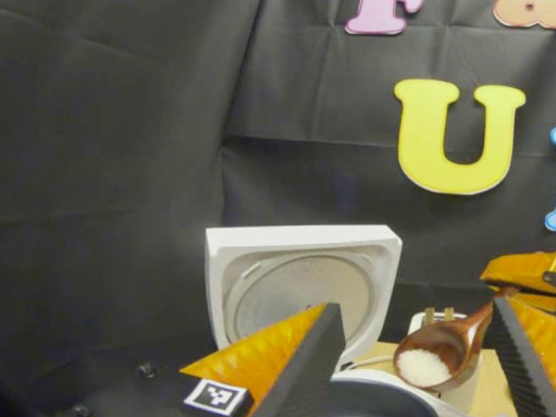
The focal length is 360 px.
[INFO] the point at 266,319 or the point at 225,4 farther away: the point at 225,4
[INFO] depth of the point at 274,71: 100.3 cm
[INFO] the point at 212,117 camera range: 100.3 cm
